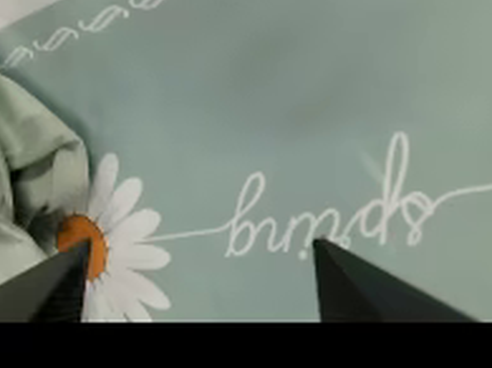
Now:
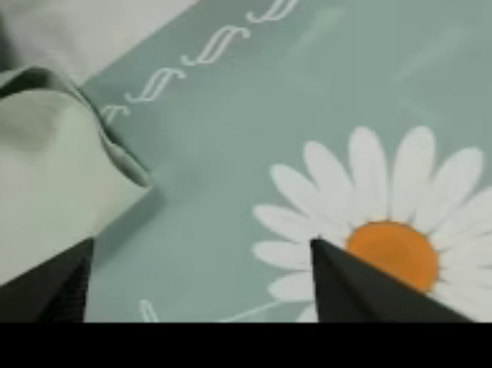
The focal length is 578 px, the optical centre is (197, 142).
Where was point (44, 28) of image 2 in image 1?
out of view
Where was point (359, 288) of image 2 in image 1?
on the gripper
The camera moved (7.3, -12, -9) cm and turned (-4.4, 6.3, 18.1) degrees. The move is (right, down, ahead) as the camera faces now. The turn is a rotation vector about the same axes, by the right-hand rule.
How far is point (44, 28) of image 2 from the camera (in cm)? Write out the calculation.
Same point in image 1: out of view, so can't triangulate
Depth by eye ≈ 29.3 cm
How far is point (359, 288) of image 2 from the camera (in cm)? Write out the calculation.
Same point in image 1: it moves with the camera, so can't triangulate
Depth by eye ≈ 15.4 cm
